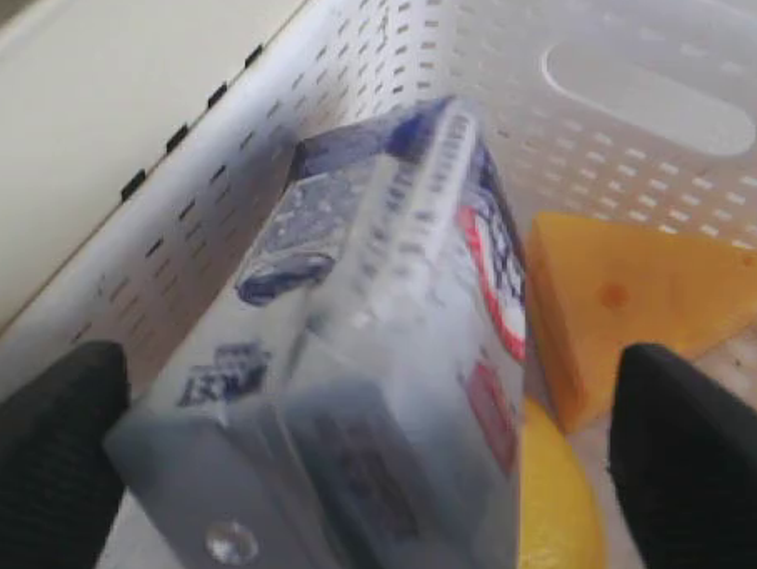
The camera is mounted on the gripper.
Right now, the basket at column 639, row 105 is 12.5 centimetres from the gripper tips.
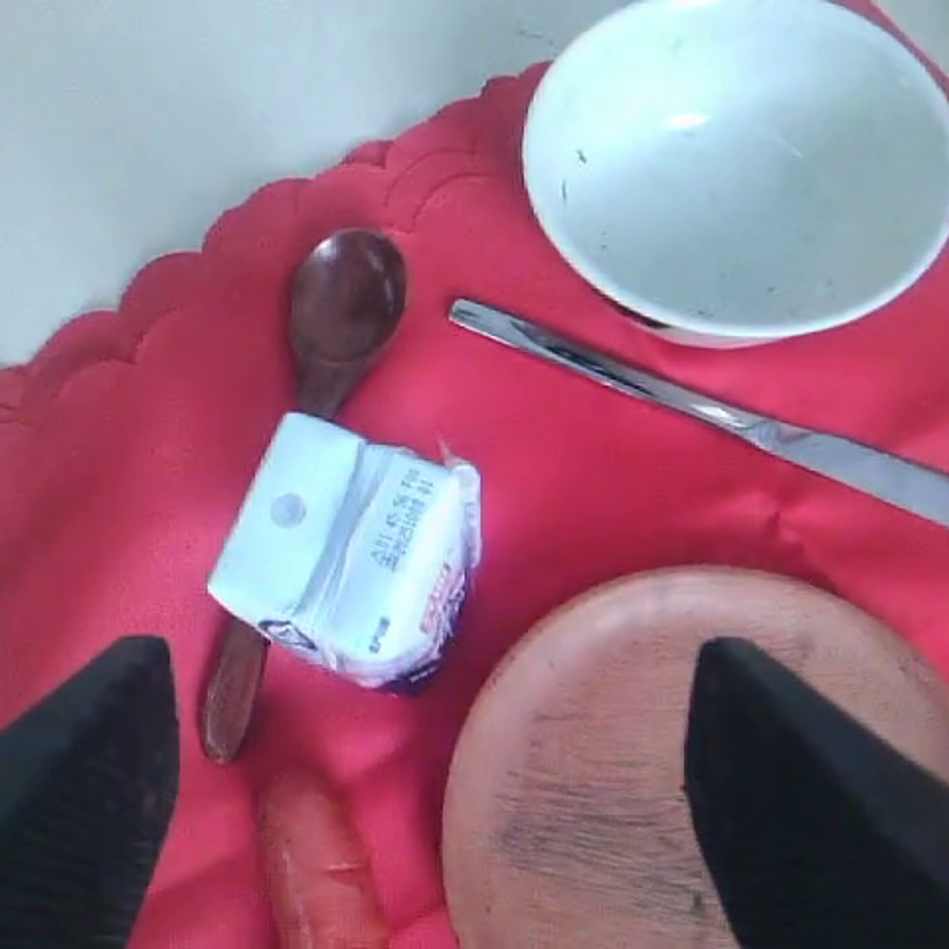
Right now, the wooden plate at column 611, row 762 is 17.3 centimetres from the gripper tips.
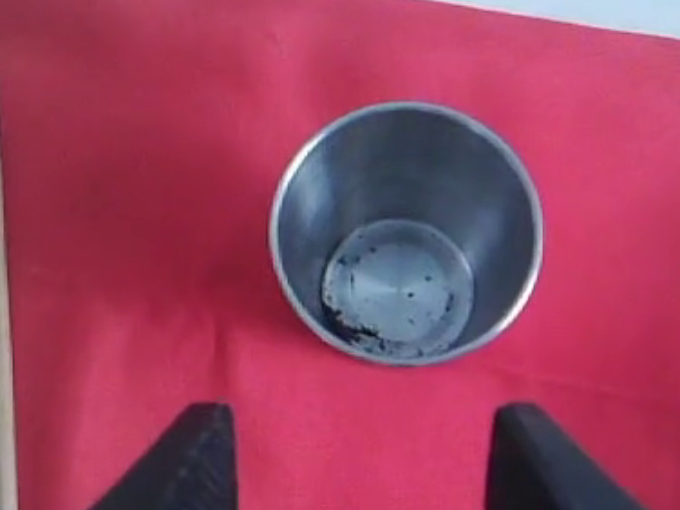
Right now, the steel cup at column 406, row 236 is 21.3 centimetres from the gripper tips.
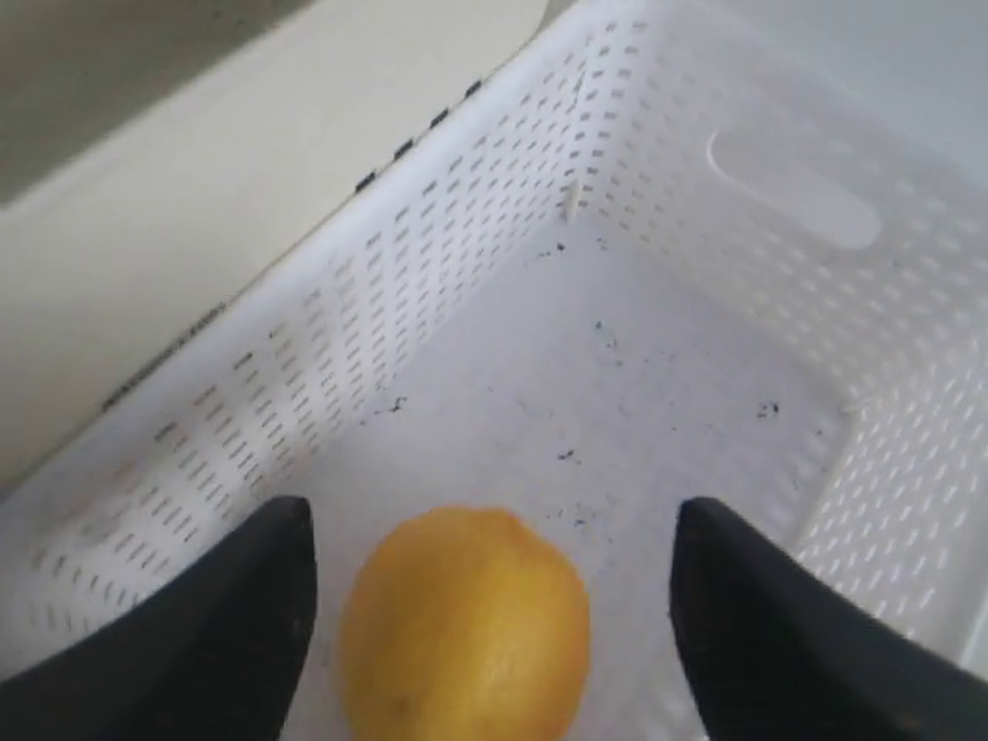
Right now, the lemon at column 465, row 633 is 5.0 centimetres from the gripper tips.
